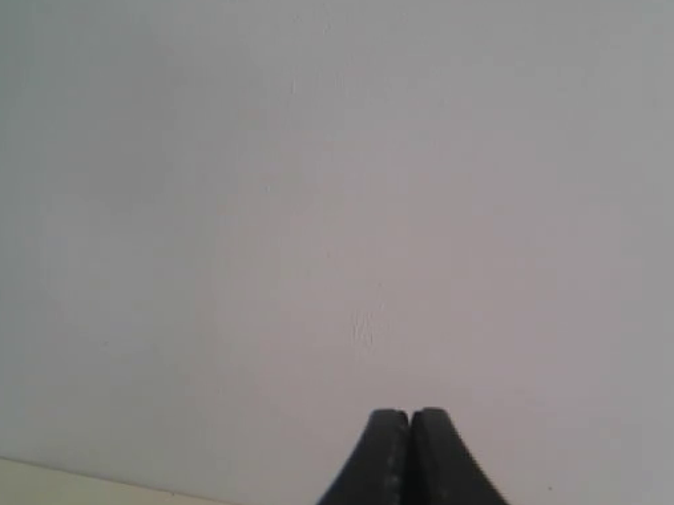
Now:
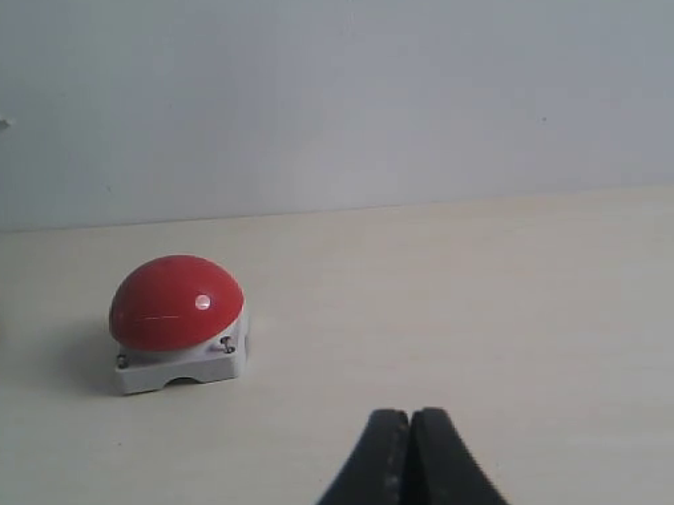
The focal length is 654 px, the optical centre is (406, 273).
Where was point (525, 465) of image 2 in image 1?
out of view
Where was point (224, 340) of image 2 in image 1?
out of view
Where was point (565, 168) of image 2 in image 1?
out of view
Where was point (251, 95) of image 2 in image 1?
[220, 367]
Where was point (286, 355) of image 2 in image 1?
out of view
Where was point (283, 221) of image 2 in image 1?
out of view
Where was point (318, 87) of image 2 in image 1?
[306, 383]
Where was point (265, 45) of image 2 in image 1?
[258, 323]
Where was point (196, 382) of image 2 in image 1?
out of view
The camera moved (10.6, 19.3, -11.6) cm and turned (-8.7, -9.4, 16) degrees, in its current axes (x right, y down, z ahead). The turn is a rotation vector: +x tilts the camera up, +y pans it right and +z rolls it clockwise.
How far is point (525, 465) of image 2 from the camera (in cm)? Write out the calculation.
Match in image 1: out of view, so can't triangulate
Depth ≈ 36.6 cm
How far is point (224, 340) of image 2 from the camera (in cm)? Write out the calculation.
Match in image 1: out of view, so can't triangulate
Depth ≈ 45.5 cm
